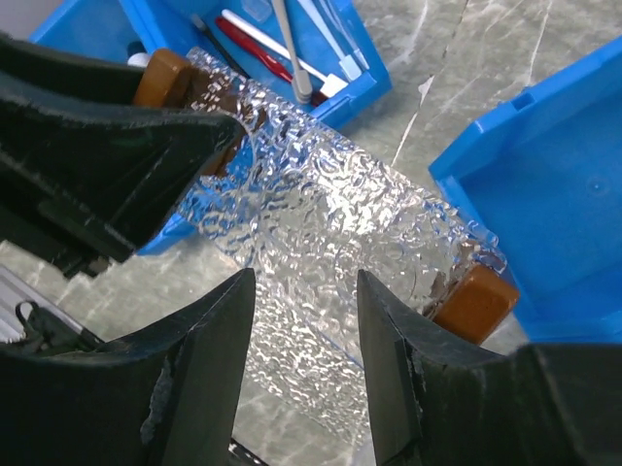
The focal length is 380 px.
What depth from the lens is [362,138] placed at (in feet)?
1.264

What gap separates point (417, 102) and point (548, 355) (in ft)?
1.219

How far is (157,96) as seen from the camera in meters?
0.180

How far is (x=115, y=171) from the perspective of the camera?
0.154 m

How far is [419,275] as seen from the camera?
0.170 m

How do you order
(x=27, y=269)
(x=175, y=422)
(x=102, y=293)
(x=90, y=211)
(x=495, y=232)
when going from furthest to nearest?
(x=27, y=269)
(x=102, y=293)
(x=495, y=232)
(x=90, y=211)
(x=175, y=422)

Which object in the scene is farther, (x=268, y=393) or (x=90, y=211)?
(x=268, y=393)

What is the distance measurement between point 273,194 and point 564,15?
1.071 ft

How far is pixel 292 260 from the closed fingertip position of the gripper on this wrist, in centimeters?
4.2

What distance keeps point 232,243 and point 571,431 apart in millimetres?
179

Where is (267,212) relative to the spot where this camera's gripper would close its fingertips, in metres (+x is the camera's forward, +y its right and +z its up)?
(0.046, -0.020, 0.028)

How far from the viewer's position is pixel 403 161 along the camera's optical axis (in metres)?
0.371

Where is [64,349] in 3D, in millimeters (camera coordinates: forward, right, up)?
(476, -319, -149)

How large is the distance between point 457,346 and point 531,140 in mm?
320

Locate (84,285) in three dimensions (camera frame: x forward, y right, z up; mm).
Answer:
(491, -304, -71)

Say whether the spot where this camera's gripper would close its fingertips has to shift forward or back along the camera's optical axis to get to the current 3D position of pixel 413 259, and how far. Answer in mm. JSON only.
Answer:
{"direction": "forward", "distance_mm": 25}

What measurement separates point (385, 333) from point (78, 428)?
0.059 meters

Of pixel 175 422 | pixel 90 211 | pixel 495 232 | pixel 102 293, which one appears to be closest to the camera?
pixel 175 422

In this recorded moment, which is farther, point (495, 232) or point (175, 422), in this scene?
point (495, 232)

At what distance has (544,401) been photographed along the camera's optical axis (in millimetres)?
31

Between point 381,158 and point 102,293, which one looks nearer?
point 381,158

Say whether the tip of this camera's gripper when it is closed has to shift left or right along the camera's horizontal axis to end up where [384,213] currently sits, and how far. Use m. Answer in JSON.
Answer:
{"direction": "right", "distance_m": 0.037}

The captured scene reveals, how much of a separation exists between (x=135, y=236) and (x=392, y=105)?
0.948 ft

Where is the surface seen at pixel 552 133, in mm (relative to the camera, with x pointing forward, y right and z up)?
(329, 204, 85)

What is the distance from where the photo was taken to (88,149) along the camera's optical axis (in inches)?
5.49

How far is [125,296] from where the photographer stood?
0.469 m

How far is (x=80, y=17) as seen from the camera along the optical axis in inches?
14.97
